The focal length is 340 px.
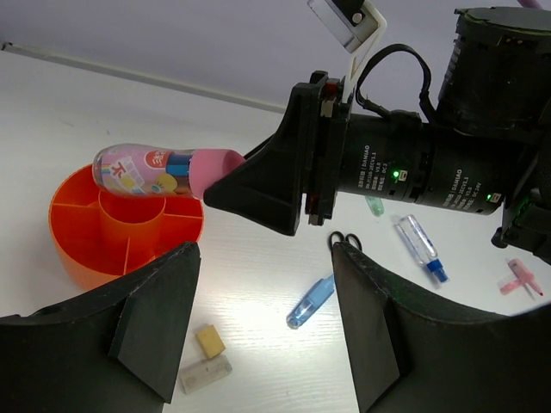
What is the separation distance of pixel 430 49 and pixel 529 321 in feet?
2.44

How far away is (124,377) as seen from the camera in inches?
3.16

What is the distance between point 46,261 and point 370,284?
40.5 centimetres

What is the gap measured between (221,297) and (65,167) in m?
0.27

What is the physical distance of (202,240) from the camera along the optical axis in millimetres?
463

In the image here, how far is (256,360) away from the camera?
400 mm

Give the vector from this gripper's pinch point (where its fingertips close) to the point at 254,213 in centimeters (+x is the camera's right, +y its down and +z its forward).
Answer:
(-1.1, -1.4, 9.8)

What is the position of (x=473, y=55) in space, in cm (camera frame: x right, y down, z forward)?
(10.1, -8.1, 17.3)

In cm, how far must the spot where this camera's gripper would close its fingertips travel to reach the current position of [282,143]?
8.8

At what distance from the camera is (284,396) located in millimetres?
389

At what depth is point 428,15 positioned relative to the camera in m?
0.59

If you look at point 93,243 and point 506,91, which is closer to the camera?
point 506,91

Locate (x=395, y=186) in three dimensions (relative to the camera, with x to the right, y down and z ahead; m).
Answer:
(0.076, -0.016, 0.218)

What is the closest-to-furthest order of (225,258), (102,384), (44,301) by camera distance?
(102,384), (44,301), (225,258)

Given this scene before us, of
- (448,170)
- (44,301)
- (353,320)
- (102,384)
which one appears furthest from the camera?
(44,301)

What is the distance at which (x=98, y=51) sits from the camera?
1.911 feet

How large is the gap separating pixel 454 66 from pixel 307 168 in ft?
0.32

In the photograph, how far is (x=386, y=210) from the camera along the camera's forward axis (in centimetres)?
63.4

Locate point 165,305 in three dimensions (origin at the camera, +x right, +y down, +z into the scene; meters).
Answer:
(-0.036, 0.030, 0.108)

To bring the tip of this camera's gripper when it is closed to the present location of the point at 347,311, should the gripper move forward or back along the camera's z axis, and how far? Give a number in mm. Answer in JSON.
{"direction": "back", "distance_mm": 26}

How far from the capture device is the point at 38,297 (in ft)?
1.16

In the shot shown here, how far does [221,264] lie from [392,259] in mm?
295

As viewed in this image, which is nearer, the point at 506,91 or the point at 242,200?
the point at 506,91

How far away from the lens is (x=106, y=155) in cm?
28.0

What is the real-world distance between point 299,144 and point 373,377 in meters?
0.14

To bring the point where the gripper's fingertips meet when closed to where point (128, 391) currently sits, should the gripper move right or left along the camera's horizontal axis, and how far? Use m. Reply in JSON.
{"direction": "left", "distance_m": 0.031}

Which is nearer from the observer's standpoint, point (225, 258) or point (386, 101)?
point (225, 258)
